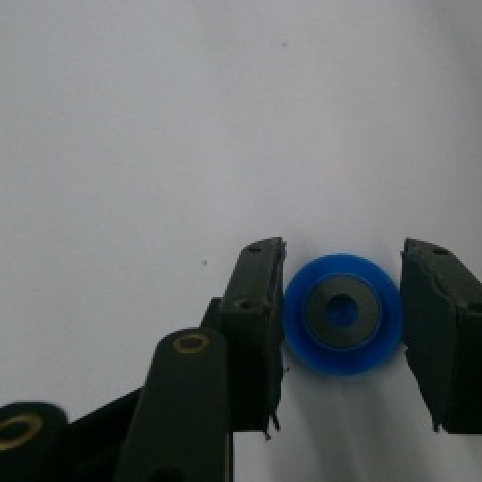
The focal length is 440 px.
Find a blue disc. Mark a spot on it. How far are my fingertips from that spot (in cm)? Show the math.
Where the fingertips would meet: pixel (333, 266), depth: about 11.2 cm
Blue disc: pixel (342, 316), depth: about 11.0 cm
Forward = object depth - fingertip depth = 11.0 - 11.2 = -0.2 cm
Right of the fingertips: about 0.2 cm
Down from the fingertips: about 1.3 cm
Distance = sqrt(forward^2 + right^2 + down^2) = sqrt((-0.2)^2 + 0.2^2 + 1.3^2) = 1.3 cm
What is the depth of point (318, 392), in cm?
10.9
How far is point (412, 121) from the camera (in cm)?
12.9
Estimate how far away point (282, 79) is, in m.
0.135
